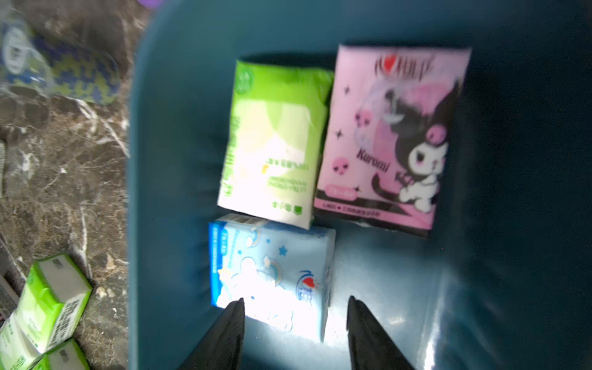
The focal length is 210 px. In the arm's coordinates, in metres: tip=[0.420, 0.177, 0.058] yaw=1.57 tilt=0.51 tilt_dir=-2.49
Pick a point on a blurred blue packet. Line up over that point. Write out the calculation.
Blurred blue packet: pixel (273, 266)
Going straight down, the gripper lands at: (302, 292)
Error right in the picture ≈ -0.017 m
Error up in the picture ≈ 0.010 m
Picture right, in the arm's axes = (cos(yaw), sin(yaw)) = (cos(1.57), sin(1.57)) = (0.001, 1.000)
Picture up, in the arm's axes = (-sin(yaw), cos(yaw)) = (-1.000, 0.001)
Move = error right × picture right + error up × picture up = -0.017 × (0.001, 1.000) + 0.010 × (-1.000, 0.001) = (-0.010, -0.017) m
Goal = tip + move = (0.420, 0.177) + (-0.010, -0.017) = (0.410, 0.160) m
Distance to move = √((-0.010)² + (-0.017)²) = 0.01972 m
Lined up before the move (within 0.02 m)? 0.01972 < 0.02, so yes
